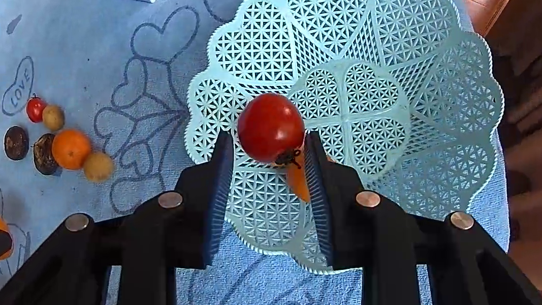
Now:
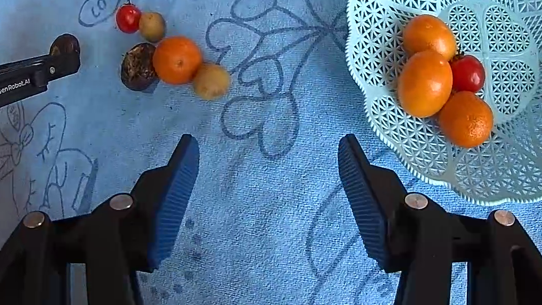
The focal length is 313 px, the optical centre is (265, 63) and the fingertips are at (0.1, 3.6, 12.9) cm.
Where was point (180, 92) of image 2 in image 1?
[78, 176]
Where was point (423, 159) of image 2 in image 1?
[267, 230]
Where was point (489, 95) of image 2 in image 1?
[350, 158]
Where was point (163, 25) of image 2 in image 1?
[62, 116]
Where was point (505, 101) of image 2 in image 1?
[369, 162]
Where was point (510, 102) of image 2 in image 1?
[375, 161]
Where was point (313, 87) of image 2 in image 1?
[177, 167]
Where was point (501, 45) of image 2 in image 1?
[363, 105]
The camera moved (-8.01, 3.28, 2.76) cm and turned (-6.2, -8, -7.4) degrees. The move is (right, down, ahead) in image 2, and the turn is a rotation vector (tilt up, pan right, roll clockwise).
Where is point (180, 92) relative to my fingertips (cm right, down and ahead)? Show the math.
In image 1: (78, 176)
Lens distortion: too large to triangulate
Depth ≈ 24.7 cm
Right of the camera ≈ -6.9 cm
Down from the camera ≈ 2.3 cm
From the fingertips = (right, down, depth) - fingertips = (-6.9, 2.3, 24.7) - (0.1, 3.6, 12.9) = (-7.0, -1.3, 11.8) cm
Between the fingers? no
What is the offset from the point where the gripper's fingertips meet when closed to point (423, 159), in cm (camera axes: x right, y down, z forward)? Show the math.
In image 1: (267, 230)
Lens distortion: too large to triangulate
Depth ≈ 15.4 cm
Right of the camera ≈ 8.9 cm
Down from the camera ≈ 5.4 cm
From the fingertips = (right, down, depth) - fingertips = (8.9, 5.4, 15.4) - (0.1, 3.6, 12.9) = (8.8, 1.8, 2.5) cm
Between the fingers? no
